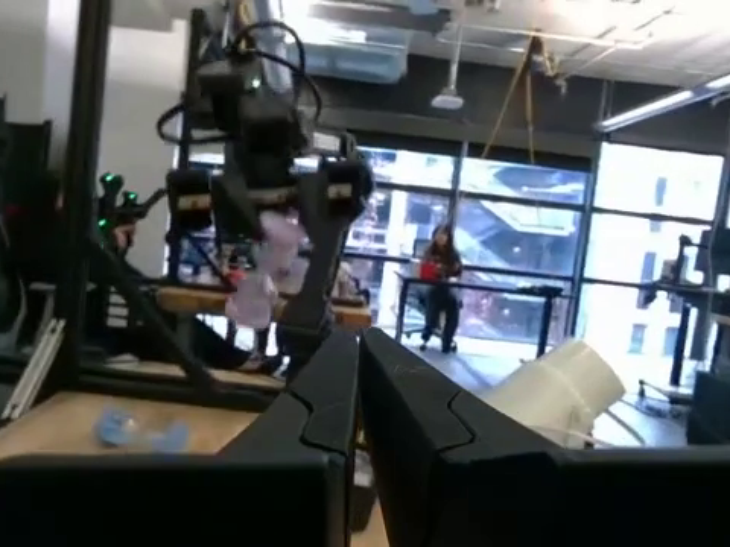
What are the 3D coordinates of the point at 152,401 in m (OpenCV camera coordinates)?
(-0.316, 0.191, 0.707)

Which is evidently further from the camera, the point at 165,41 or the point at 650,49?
the point at 650,49

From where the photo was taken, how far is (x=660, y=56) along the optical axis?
4.02 m

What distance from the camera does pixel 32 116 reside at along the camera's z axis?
135.46 inches

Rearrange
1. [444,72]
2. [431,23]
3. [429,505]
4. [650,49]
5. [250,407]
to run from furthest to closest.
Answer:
1. [444,72]
2. [650,49]
3. [431,23]
4. [250,407]
5. [429,505]

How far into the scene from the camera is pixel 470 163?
14.875ft

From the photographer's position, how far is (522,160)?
4.54 metres

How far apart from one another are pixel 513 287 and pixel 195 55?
11.270 ft

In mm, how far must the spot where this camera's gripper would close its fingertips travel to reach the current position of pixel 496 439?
51

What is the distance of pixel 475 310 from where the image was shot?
4.56 metres

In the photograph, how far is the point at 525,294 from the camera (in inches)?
180.16

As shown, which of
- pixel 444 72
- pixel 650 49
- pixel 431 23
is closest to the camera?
pixel 431 23

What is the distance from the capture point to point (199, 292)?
1.74 m

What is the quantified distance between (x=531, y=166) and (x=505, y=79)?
803 mm

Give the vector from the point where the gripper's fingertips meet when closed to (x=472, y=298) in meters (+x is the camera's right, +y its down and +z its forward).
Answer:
(0.956, 0.208, 4.459)

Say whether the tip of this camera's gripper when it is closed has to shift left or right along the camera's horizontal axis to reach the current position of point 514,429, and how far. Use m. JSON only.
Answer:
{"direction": "right", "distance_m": 0.019}

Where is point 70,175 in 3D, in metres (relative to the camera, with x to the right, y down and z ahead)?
(-0.427, -0.143, 0.674)

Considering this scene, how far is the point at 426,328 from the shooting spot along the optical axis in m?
4.36

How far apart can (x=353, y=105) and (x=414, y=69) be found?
0.62 meters

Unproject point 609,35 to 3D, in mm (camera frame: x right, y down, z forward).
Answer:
(1798, -1764, 3769)

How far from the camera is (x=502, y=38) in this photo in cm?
393.5

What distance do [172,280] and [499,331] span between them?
10.998 ft

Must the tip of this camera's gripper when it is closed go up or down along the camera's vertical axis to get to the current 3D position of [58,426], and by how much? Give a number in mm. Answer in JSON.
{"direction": "down", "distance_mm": 175}

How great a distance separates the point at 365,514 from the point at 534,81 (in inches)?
185.71

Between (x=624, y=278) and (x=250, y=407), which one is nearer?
(x=250, y=407)

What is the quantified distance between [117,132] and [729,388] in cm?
422.6

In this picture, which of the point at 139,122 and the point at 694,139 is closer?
the point at 139,122
